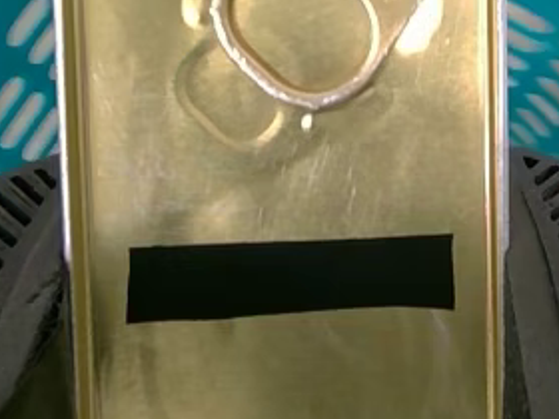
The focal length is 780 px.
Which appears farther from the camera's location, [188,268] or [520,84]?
[520,84]

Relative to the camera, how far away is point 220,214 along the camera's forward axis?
101mm

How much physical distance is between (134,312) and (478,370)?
44 millimetres

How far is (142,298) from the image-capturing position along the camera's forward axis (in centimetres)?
10.3

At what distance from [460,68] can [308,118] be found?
20 millimetres

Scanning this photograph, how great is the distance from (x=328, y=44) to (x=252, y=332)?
0.124 ft

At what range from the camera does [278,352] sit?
103mm

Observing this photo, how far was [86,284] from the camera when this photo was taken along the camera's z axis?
0.334 ft

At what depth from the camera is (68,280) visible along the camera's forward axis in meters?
0.101

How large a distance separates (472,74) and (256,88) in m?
0.028

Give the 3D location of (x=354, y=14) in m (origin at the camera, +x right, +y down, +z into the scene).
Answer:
(0.009, -0.025, 0.097)

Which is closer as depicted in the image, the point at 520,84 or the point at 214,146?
the point at 214,146

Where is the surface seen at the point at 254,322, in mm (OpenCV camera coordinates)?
(-3, 14, 103)

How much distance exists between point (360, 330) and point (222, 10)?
4.4 cm

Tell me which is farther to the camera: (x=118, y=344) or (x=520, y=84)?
(x=520, y=84)

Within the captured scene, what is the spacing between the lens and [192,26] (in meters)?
0.098

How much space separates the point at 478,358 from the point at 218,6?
56 mm

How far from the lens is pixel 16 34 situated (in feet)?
0.967

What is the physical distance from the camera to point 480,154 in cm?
9.8

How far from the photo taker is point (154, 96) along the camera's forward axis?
3.90 inches

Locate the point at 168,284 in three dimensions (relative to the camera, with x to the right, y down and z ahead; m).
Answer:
(-0.014, 0.009, 0.102)
